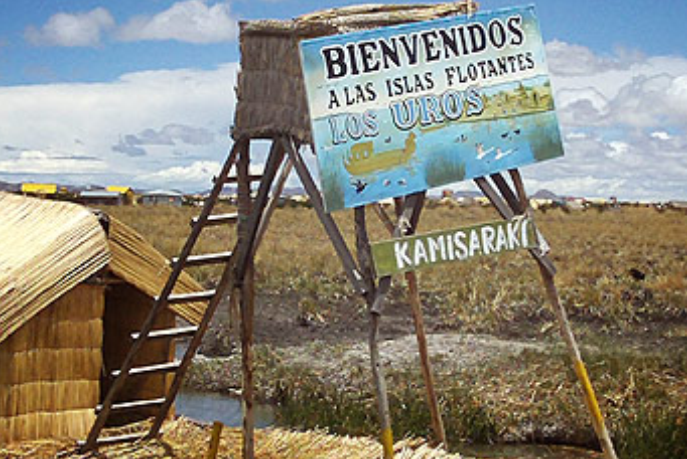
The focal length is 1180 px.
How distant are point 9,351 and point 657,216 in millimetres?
54295

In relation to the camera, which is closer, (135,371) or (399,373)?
(135,371)

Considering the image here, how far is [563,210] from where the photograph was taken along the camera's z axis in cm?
6871

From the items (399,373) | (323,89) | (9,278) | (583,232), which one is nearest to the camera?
(323,89)

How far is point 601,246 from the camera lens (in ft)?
127

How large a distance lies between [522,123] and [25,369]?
17.4 ft

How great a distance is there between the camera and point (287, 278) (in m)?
28.7

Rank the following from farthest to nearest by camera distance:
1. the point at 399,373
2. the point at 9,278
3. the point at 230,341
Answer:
the point at 230,341
the point at 399,373
the point at 9,278

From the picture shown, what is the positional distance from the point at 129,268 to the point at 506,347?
9.02 meters

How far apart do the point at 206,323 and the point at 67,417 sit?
2.24 meters

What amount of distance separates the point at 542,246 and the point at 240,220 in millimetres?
2594

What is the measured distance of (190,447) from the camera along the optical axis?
36.7 feet

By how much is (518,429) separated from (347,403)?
2.52m

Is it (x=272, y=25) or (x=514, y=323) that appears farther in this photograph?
(x=514, y=323)

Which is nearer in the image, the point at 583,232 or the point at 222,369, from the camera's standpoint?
the point at 222,369

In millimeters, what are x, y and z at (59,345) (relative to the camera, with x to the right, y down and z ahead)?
(-2715, 1110, 11319)

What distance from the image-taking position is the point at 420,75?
873 centimetres

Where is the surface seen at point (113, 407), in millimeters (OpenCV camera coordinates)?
(-2145, 1667, 11025)

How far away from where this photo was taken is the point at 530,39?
9.19 metres

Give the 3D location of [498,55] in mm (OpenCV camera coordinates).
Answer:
(1195, -1341, 9051)

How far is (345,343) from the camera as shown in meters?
20.7

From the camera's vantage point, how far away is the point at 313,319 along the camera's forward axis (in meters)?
23.2

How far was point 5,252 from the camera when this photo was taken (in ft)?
37.4
